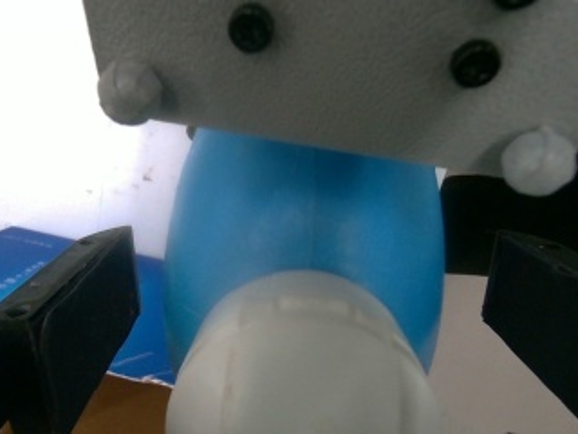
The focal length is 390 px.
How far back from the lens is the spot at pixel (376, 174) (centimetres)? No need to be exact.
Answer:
The camera is 9 centimetres from the spot at pixel (376, 174).
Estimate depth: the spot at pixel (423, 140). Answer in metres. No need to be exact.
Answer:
That's 0.06 metres.
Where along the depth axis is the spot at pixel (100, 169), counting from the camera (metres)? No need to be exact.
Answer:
Estimated at 0.35 metres.
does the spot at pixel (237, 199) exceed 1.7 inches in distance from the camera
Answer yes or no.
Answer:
Yes
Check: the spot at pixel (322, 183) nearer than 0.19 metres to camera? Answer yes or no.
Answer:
Yes
